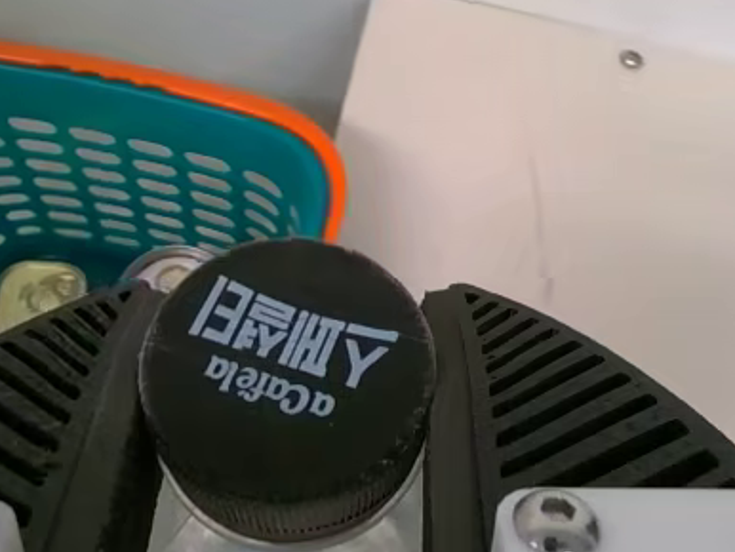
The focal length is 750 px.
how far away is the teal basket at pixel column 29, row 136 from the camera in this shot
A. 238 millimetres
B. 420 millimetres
B. 420 millimetres
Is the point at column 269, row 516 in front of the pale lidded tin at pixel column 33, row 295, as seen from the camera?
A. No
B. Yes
B. Yes
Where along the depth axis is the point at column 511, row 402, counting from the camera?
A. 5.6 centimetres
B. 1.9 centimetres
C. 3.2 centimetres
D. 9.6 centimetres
D. 9.6 centimetres
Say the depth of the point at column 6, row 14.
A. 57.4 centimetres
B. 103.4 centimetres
A. 57.4 centimetres
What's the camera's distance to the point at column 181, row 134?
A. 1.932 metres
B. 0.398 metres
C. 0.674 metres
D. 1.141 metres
B. 0.398 metres
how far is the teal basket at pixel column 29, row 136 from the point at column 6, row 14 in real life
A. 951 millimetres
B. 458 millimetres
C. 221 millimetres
C. 221 millimetres
